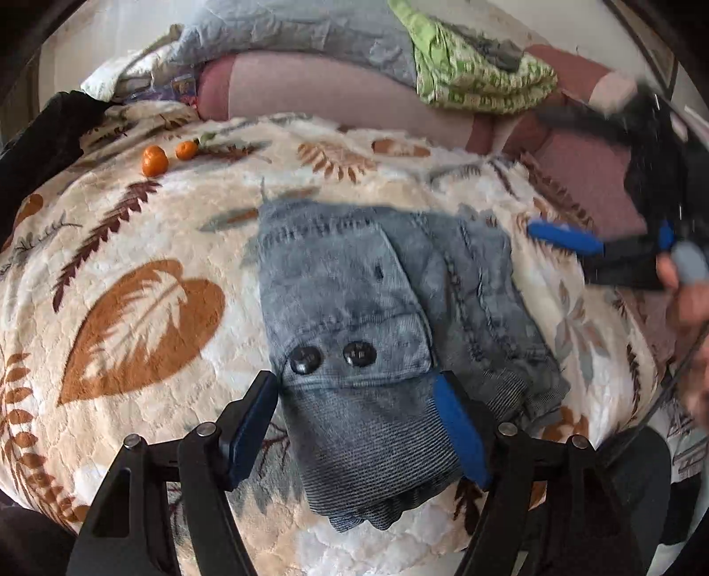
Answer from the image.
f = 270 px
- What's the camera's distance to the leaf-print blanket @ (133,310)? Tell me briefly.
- Roughly 15.5cm.
